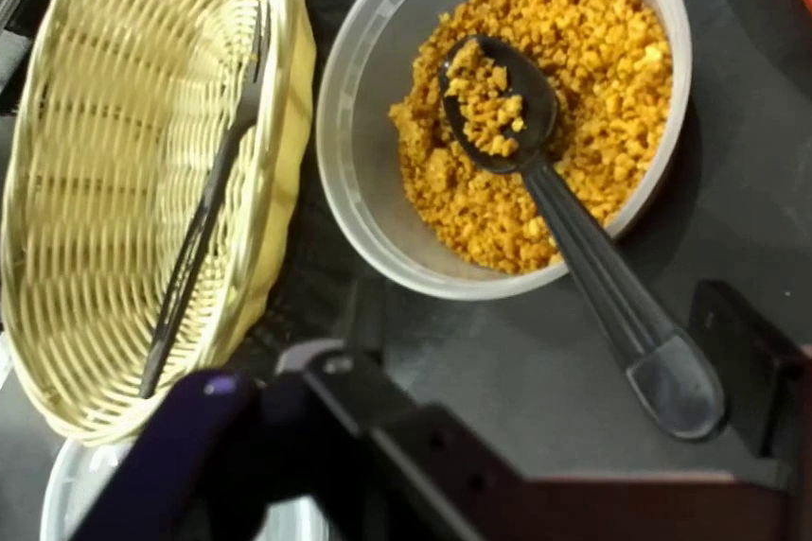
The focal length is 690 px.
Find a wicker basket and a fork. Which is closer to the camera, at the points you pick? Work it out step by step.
Wicker basket: pixel (94, 134), depth ≈ 32.2 cm
Fork: pixel (214, 197), depth ≈ 27.7 cm
Comparison: 27.7 < 32.2
Closer: fork
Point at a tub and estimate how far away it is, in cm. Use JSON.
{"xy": [363, 163], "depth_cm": 24.2}
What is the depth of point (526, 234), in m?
0.221
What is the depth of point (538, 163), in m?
0.195
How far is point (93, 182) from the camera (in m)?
0.323
